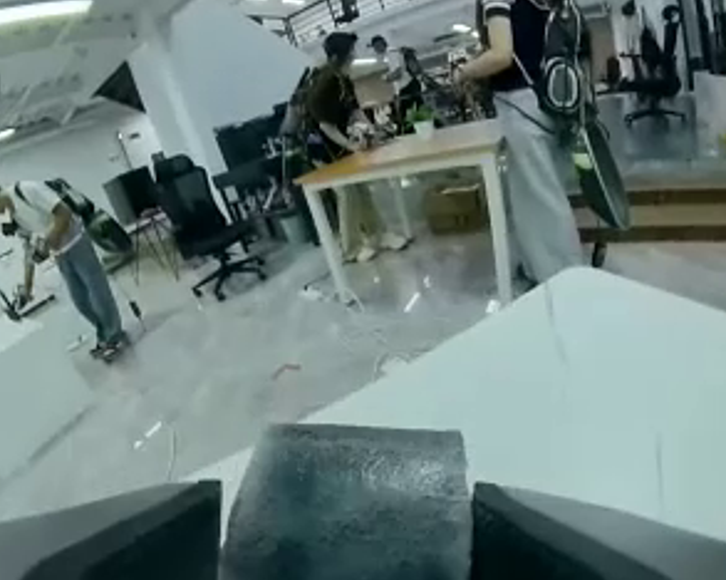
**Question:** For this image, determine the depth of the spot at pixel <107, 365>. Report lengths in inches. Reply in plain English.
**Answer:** In this image, the depth of the spot at pixel <107, 365> is roughly 95.6in.

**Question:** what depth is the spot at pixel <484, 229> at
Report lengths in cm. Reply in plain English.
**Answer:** In camera coordinates, the spot at pixel <484, 229> has a depth of 261.4cm.

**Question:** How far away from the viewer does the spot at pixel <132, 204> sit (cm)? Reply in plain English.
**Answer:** The spot at pixel <132, 204> lies at roughly 363.8cm from the camera.

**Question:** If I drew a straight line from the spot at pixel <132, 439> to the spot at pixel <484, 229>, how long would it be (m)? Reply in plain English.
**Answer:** The Euclidean distance from the spot at pixel <132, 439> to the spot at pixel <484, 229> measures 2.549m.

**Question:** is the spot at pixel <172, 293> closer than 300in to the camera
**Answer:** yes

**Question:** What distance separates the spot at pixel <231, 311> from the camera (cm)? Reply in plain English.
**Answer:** Looking through the camera, the spot at pixel <231, 311> is about 264.4cm away.

